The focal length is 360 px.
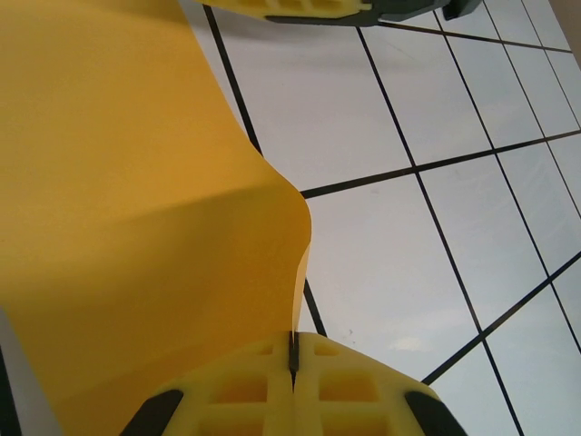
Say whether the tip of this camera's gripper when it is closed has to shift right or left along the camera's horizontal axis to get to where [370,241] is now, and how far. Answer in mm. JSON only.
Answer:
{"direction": "right", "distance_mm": 38}

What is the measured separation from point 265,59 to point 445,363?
17.3 cm

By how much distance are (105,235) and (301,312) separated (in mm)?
77

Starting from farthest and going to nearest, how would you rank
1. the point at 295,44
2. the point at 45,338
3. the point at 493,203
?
the point at 493,203, the point at 295,44, the point at 45,338

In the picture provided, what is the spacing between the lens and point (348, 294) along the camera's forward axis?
0.158 metres

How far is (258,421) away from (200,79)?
0.436ft

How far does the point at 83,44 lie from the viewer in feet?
0.420

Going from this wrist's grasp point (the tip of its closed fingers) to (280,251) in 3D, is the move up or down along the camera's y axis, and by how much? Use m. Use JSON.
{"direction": "up", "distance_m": 0.022}

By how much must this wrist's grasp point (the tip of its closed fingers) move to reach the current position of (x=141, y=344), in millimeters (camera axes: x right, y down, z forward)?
(-47, 4, 16)

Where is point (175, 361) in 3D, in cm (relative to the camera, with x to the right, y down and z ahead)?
(-3.6, 4.5, 11.3)

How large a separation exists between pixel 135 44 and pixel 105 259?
0.279ft

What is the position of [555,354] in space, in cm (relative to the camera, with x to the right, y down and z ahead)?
(17.1, 8.6, 22.8)

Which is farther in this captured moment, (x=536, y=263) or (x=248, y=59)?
(x=536, y=263)

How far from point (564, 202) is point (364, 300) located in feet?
0.828

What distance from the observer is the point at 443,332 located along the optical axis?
18.2 centimetres

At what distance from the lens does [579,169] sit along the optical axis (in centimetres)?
34.5

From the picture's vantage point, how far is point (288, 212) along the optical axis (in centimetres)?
15.1

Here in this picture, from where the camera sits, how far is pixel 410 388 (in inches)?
2.53

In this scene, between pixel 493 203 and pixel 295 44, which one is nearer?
pixel 295 44

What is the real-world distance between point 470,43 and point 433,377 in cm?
27.0

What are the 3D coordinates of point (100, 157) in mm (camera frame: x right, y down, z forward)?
(-63, -21, 119)

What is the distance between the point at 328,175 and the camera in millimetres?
172

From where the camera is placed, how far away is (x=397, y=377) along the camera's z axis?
0.222ft

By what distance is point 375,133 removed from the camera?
19.9 centimetres

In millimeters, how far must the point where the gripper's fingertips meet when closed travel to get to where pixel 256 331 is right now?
40

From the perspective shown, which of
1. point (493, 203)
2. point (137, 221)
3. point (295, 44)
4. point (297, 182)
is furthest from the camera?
point (493, 203)

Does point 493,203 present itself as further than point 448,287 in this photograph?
Yes
